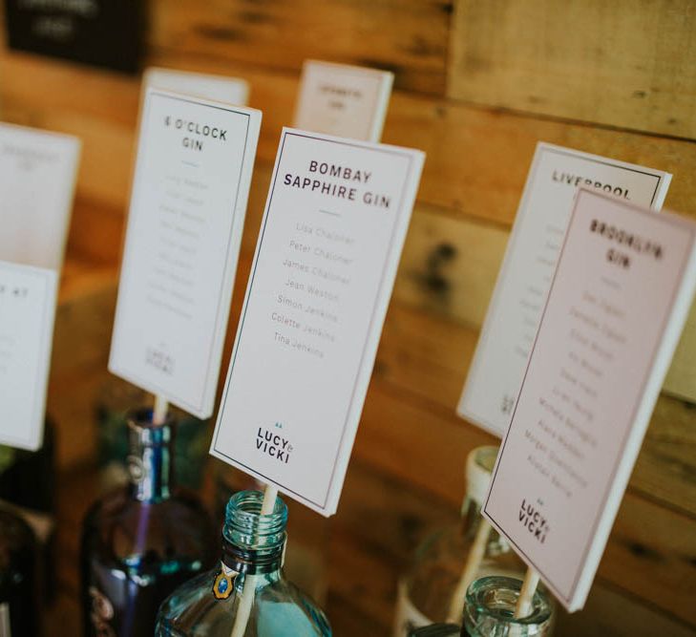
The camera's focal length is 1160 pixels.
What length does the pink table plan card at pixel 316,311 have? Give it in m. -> 0.200 metres.
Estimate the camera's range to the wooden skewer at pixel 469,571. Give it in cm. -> 74.7 centimetres.
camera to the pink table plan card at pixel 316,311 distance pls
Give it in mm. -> 650 millimetres.
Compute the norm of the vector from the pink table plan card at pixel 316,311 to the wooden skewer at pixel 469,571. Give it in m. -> 0.215 metres.
